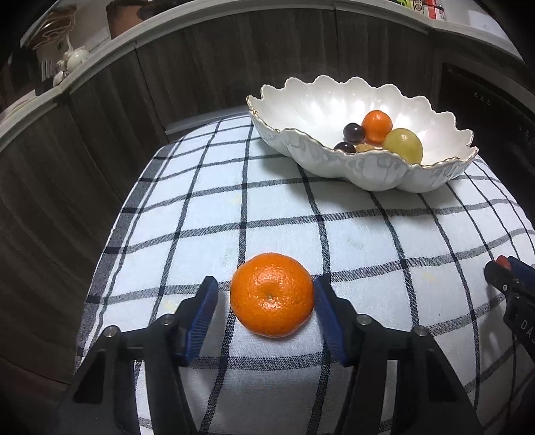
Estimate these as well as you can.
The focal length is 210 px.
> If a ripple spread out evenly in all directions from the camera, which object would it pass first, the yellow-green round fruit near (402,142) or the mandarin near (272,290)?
The mandarin
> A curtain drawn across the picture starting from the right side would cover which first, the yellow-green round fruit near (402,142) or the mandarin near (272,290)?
The yellow-green round fruit
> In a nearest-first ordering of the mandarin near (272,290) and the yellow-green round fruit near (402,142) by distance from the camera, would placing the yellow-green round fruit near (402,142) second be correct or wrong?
Correct
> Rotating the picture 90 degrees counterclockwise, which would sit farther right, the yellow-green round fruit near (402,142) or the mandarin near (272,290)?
The mandarin
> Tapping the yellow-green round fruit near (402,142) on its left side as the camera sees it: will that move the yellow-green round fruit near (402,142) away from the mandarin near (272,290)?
Yes
